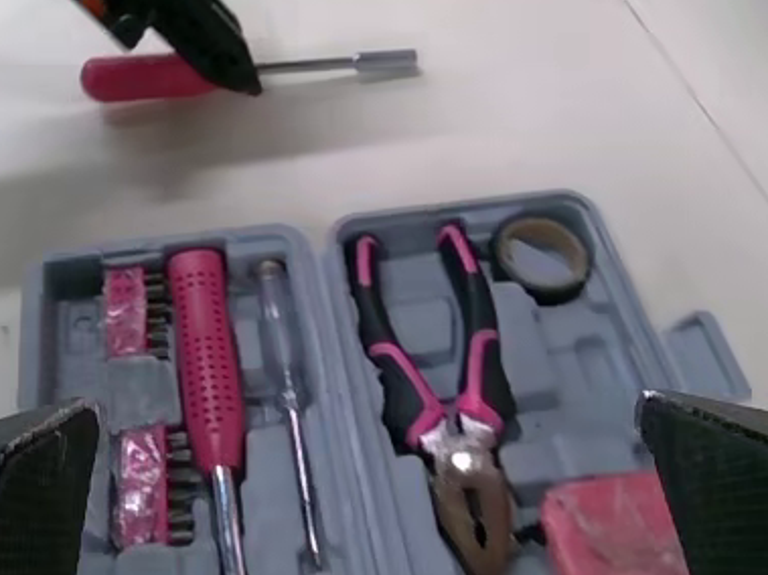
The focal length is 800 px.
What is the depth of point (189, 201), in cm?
37.7
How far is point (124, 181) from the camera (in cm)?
38.4
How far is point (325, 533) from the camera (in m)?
0.276
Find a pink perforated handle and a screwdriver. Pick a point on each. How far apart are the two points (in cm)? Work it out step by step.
Pink perforated handle: pixel (197, 274), depth ≈ 33.4 cm
Screwdriver: pixel (110, 77), depth ≈ 39.9 cm
Offset in the image plane ≈ 11.8 cm
Depth offset = 39.9 − 33.4 = 6.5 cm
Straight-line distance = √(offset in the image plane² + depth offset²) = √(11.8² + 6.5²) = 13.5 cm
